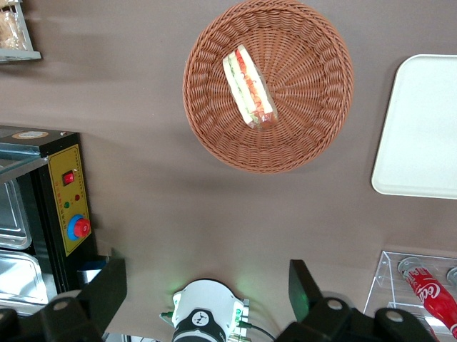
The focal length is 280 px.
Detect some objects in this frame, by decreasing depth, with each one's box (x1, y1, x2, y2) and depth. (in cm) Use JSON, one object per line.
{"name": "clear plastic bin", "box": [364, 251, 457, 342], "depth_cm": 66.2}
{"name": "metal baking tray", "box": [0, 250, 49, 304], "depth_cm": 61.8}
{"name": "metal baking tray", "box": [0, 180, 31, 250], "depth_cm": 57.2}
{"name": "black and yellow oven", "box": [0, 126, 97, 315], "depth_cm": 55.1}
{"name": "white tray", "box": [372, 55, 457, 199], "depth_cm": 54.0}
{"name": "red soda bottle", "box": [398, 257, 457, 338], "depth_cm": 51.5}
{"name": "brown wicker basket", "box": [183, 0, 353, 173], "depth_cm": 49.0}
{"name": "wrapped sandwich", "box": [223, 45, 278, 130], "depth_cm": 43.9}

